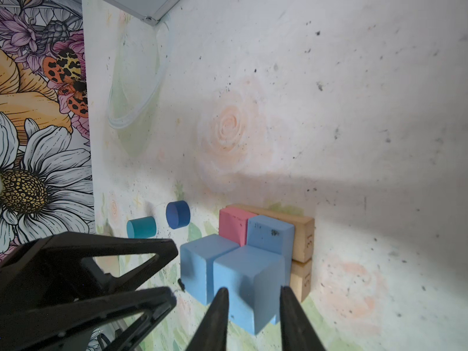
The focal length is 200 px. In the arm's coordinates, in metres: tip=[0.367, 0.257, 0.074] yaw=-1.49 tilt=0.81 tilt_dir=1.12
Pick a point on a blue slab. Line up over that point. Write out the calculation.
Blue slab: at (270, 232)
Where the gripper would land: (258, 293)
Offset right in the image ≈ -0.011 m, ignoring height (the point only appears right of the landing spot because of the viewpoint)
Offset up in the image ≈ 0.020 m
Image right, in the arm's axes = (cos(yaw), sin(yaw)) = (cos(-1.49), sin(-1.49)) = (0.081, -0.997)
Image up, in the arm's axes = (-sin(yaw), cos(yaw)) = (0.997, 0.081)
Move = offset right * image right + offset up * image up = -0.011 * (0.081, -0.997) + 0.020 * (0.997, 0.081) = (0.019, 0.013) m
New position = tip + move = (0.367, 0.257) + (0.019, 0.013) = (0.386, 0.270) m
Distance to move = sqrt(0.019^2 + 0.013^2) = 0.023 m
Lined up to begin with (within 0.02 m)? 0.023 >= 0.02, so no
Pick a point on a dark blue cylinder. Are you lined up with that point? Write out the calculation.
Dark blue cylinder: at (178, 214)
Where the gripper would land: (258, 293)
Offset right in the image ≈ -0.149 m
Offset up in the image ≈ 0.008 m
Image right, in the arm's axes = (cos(yaw), sin(yaw)) = (cos(-1.49), sin(-1.49)) = (0.081, -0.997)
Image up, in the arm's axes = (-sin(yaw), cos(yaw)) = (0.997, 0.081)
Move = offset right * image right + offset up * image up = -0.149 * (0.081, -0.997) + 0.008 * (0.997, 0.081) = (-0.004, 0.149) m
New position = tip + move = (0.367, 0.257) + (-0.004, 0.149) = (0.363, 0.406) m
Distance to move = sqrt((-0.004)^2 + 0.149^2) = 0.149 m
Lined up (within 0.02 m)? 0.149 >= 0.02, so no
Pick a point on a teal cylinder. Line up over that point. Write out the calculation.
Teal cylinder: at (141, 227)
Where the gripper would land: (258, 293)
Offset right in the image ≈ -0.243 m
Offset up in the image ≈ -0.022 m, ignoring height (the point only appears above the landing spot because of the viewpoint)
Image right, in the arm's axes = (cos(yaw), sin(yaw)) = (cos(-1.49), sin(-1.49)) = (0.081, -0.997)
Image up, in the arm's axes = (-sin(yaw), cos(yaw)) = (0.997, 0.081)
Move = offset right * image right + offset up * image up = -0.243 * (0.081, -0.997) + (-0.022) * (0.997, 0.081) = (-0.042, 0.240) m
New position = tip + move = (0.367, 0.257) + (-0.042, 0.240) = (0.325, 0.497) m
Distance to move = sqrt((-0.042)^2 + 0.240^2) = 0.244 m
Lined up to begin with (within 0.02 m)? 0.244 >= 0.02, so no
